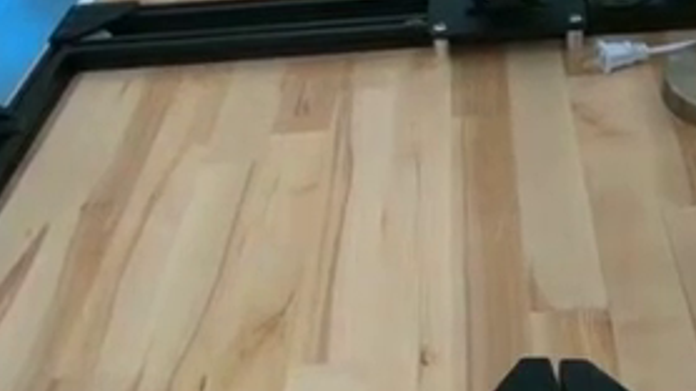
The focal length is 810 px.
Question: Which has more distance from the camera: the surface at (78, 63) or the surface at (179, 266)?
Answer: the surface at (78, 63)

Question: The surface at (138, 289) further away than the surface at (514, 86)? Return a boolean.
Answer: false

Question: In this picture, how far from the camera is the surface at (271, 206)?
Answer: 550 mm

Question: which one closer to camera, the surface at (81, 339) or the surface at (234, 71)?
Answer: the surface at (81, 339)

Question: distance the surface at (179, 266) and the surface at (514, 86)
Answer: 278 mm

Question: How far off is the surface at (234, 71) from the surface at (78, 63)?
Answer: 134 mm

